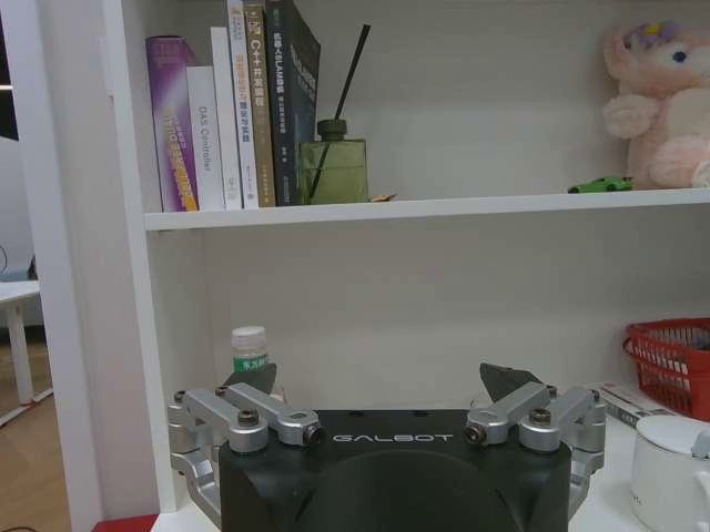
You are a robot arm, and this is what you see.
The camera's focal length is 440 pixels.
Operator: Between the spot at <257, 197> and the spot at <302, 379>, which is at greater depth?
Robot: the spot at <302, 379>
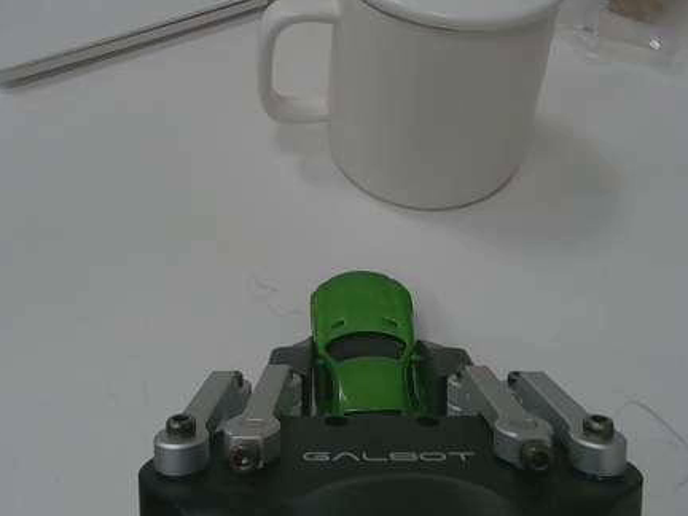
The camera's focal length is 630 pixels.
Operator: Between the spot at <31, 247> and the white lidded mug seen at <440, 54>, which is at greater depth?
Robot: the spot at <31, 247>
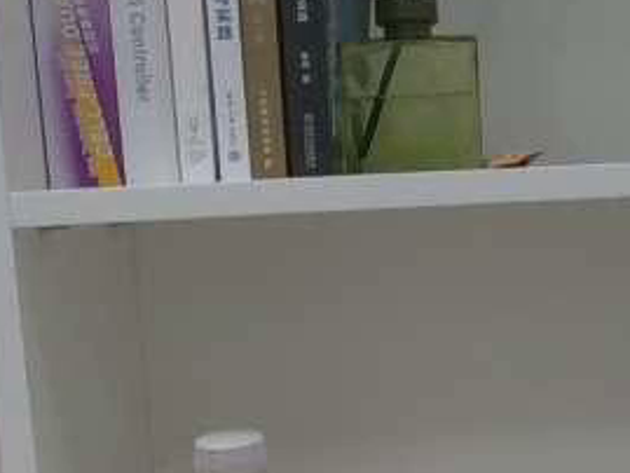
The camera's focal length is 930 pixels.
Operator: Between the spot at <556, 265> and the spot at <235, 153>, which is at greater depth?
Robot: the spot at <556, 265>
